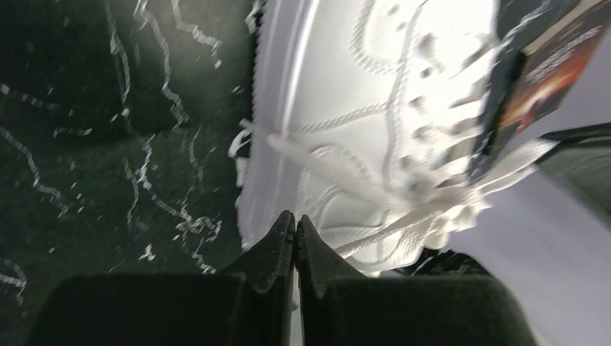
[request] Along the viewing direction, how far away is the surface at (183, 205) in inches? Leave out the unit.
[reply] 7.8
[request] Measure how far the surface at (269, 225) and the surface at (432, 86) are from each other. In inches, please. Leave out the unit.
[reply] 4.9
[request] Give the depth of the surface at (269, 225) relative to the camera. In inches, please. Leave out the unit.
[reply] 7.9
[request] Please report the distance between the lens and the surface at (32, 274). In inches, please. Leave out the unit.
[reply] 6.5
[request] Find the depth of the surface at (545, 191). In inches, please. Leave out the unit.
[reply] 22.3
[request] Looking at this photo, is the surface at (403, 216) or the surface at (349, 24) farther from where the picture was taken?
[reply] surface at (403, 216)
[request] I want to know how far the surface at (432, 86) is from the camera. In inches, please. Leave out the unit.
[reply] 5.2
